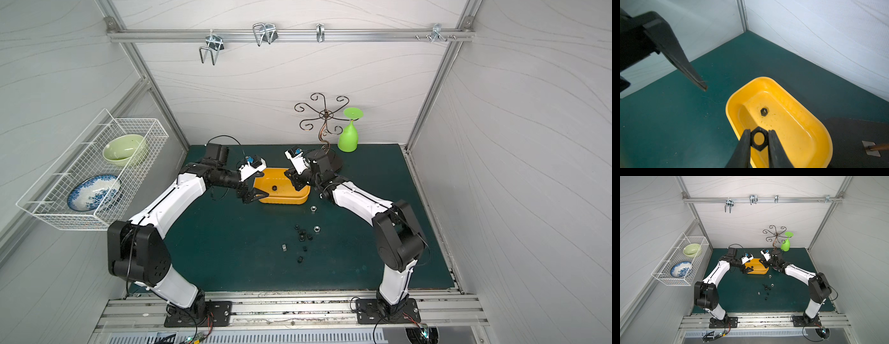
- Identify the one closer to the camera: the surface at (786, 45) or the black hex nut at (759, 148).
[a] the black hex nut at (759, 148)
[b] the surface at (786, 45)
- a
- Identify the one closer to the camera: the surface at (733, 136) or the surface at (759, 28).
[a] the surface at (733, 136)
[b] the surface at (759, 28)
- a
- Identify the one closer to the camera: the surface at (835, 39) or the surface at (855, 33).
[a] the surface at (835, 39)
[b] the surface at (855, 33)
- b
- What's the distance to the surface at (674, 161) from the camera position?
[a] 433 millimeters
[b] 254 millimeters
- b
